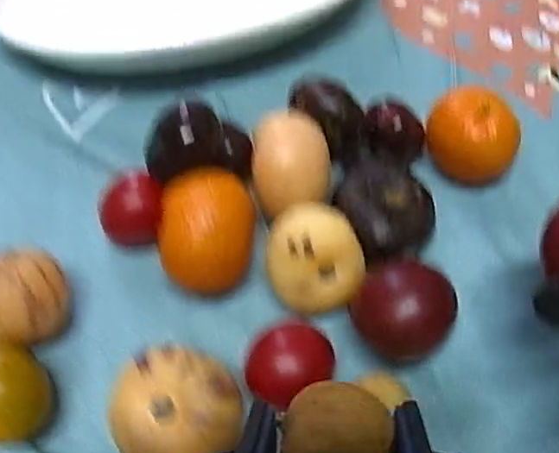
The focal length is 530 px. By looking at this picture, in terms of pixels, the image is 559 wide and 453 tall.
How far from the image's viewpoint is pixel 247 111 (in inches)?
10.19

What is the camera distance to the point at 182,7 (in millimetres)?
304

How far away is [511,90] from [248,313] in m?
0.200

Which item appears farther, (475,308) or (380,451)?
(475,308)

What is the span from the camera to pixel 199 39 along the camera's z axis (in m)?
0.235

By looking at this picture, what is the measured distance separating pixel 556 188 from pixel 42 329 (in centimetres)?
24.5

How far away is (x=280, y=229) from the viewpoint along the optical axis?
0.191 metres

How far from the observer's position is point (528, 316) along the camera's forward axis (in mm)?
207

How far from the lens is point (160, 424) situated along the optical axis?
0.505 feet

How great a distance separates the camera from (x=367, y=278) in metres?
0.185

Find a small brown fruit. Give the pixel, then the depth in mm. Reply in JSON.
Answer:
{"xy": [337, 443], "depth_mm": 101}

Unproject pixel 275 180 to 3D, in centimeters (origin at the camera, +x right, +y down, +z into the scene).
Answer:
(-0.2, -1.8, 20.5)

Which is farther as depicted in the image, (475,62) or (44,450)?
(475,62)

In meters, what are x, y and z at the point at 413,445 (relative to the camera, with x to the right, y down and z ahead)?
(0.026, 0.043, 0.095)

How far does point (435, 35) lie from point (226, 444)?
0.852ft

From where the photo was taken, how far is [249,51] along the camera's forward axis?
28.3 centimetres

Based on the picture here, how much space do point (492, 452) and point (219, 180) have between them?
0.145m

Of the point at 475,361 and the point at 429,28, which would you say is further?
the point at 429,28
